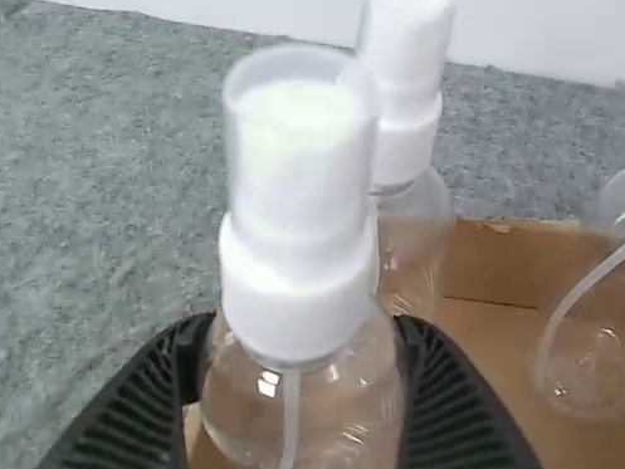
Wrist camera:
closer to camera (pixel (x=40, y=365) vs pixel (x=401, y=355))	pixel (x=401, y=355)
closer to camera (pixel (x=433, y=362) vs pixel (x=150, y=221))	pixel (x=433, y=362)
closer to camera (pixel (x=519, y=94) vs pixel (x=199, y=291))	pixel (x=199, y=291)
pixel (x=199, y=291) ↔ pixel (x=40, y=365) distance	74 mm
